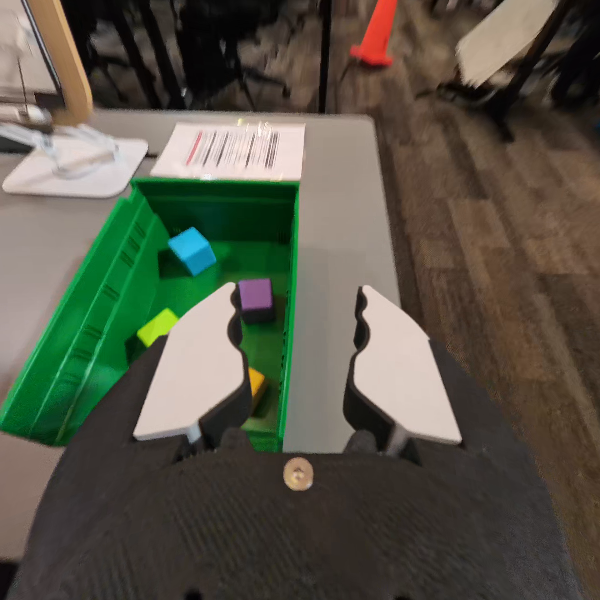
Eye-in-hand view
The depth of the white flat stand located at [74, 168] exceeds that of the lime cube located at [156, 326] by nineteen centimetres.
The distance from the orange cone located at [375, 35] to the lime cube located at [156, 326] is three hundred one centimetres.
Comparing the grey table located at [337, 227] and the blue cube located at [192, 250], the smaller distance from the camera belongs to the blue cube.
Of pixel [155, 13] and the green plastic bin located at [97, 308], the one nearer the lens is the green plastic bin located at [97, 308].
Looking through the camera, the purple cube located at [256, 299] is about twenty-nine centimetres away.
